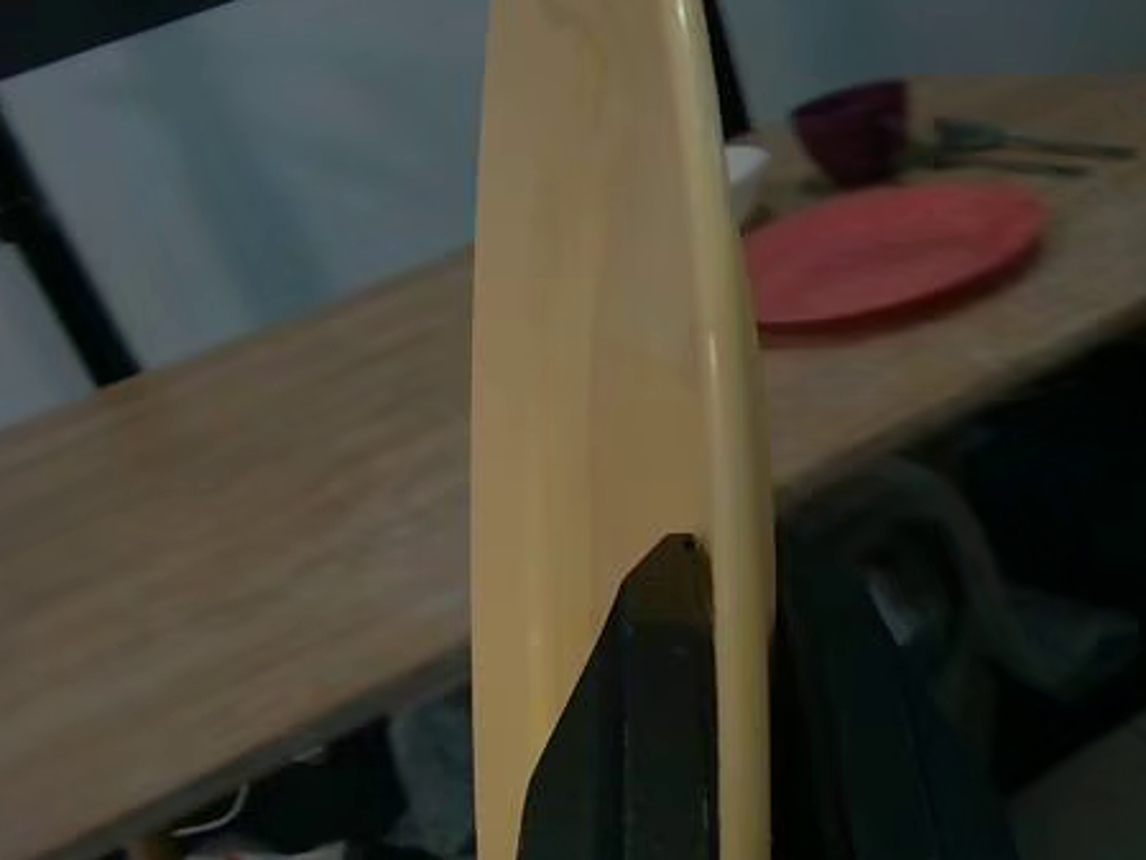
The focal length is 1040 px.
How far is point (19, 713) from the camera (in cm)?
42.3
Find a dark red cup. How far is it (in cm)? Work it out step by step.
Position in the image: (846, 128)
Edges: (803, 147), (908, 126)
Apparent size = √((908 - 803)² + (147 - 126)²) = 107 px
True size ≈ 8.2 cm
Depth = focal length · true size / apparent size = 1040 · 8.2 / 107 = 79.7 cm
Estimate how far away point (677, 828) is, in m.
0.07
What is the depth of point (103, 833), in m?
0.35
